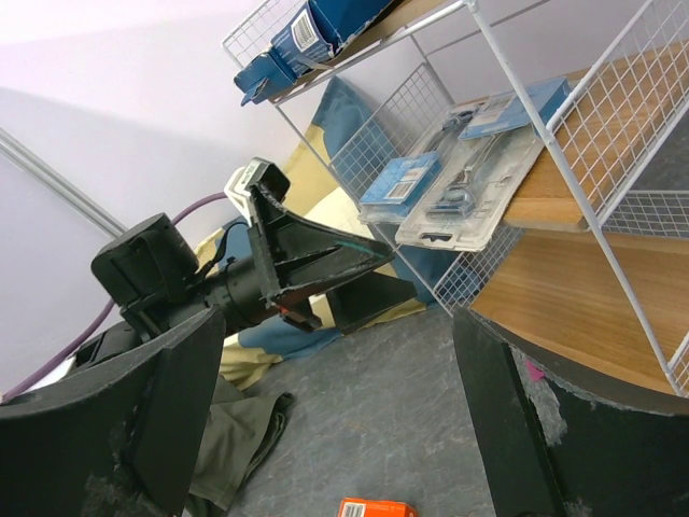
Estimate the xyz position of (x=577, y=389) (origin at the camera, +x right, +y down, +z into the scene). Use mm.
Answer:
(43, 24, 77)

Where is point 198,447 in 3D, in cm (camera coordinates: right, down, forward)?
(-4.2, 5.5, 12.3)

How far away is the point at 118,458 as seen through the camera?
8.0 centimetres

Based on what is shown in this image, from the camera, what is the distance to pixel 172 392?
0.105 m

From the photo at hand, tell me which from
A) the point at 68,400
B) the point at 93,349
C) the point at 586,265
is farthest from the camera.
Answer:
the point at 586,265

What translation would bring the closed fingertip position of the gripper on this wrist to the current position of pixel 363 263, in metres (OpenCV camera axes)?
(0.016, -0.018, 0.139)

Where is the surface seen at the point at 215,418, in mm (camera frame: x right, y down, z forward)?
(-230, 289, 760)

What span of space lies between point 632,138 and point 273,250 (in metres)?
0.248

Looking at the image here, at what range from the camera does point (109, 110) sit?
841 mm

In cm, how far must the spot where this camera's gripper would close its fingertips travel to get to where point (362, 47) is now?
19.1

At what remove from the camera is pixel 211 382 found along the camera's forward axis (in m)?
0.134

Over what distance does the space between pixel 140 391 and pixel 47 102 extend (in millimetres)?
1011

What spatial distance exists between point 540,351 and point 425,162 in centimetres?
35.7

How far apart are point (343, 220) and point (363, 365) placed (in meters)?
0.249

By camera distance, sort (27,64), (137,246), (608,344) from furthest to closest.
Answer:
1. (27,64)
2. (608,344)
3. (137,246)

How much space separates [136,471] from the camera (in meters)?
0.086

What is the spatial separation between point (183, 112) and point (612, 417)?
892mm

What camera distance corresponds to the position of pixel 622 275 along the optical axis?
276mm

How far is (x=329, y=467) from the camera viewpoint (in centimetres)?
61.3

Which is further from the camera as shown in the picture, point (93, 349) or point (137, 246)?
point (93, 349)

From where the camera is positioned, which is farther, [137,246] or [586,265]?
[586,265]

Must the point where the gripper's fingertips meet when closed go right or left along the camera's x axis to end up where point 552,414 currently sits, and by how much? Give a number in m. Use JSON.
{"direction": "right", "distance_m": 0.042}

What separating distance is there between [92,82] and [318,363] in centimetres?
69.9

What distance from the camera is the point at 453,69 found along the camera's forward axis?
25.74 inches

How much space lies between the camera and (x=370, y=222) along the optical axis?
0.474 m

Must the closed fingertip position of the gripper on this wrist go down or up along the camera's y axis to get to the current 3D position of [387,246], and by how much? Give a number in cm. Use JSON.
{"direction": "up", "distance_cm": 3.0}

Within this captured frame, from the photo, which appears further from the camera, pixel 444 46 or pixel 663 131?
pixel 444 46
